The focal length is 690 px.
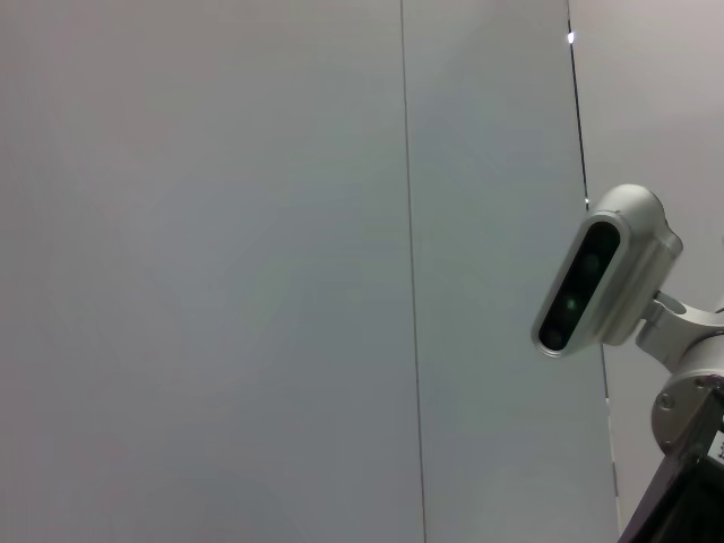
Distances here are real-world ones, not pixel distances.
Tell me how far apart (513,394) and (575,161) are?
15.46 inches

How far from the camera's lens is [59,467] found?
0.408 meters

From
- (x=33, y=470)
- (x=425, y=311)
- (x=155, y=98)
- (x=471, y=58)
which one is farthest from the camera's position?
(x=471, y=58)

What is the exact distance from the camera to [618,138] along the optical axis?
0.977 metres

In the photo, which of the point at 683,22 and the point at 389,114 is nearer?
the point at 389,114

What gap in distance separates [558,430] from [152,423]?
1.744 feet

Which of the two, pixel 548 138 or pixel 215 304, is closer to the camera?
pixel 215 304

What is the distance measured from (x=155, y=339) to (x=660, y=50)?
0.813 m

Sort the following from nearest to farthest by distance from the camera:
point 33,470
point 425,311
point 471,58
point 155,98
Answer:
point 33,470 → point 155,98 → point 425,311 → point 471,58

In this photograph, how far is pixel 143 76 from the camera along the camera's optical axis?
0.500 meters

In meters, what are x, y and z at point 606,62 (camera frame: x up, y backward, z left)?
(0.306, -1.003, -0.364)

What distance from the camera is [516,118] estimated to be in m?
0.888

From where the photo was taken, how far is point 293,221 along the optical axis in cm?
57.5

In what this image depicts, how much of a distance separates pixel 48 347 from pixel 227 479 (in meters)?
0.153

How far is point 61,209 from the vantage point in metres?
0.439

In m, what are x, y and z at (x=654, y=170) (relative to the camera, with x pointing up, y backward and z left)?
(0.141, -0.937, -0.404)

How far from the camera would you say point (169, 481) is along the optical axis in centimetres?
45.2

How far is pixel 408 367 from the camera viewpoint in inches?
25.34

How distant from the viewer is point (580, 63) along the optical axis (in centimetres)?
103.0

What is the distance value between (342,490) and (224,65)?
35.5cm

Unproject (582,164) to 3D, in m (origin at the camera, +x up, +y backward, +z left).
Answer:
(0.159, -1.000, -0.328)

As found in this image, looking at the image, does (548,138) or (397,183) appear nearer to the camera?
(397,183)

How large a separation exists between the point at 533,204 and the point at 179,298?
53.6 cm
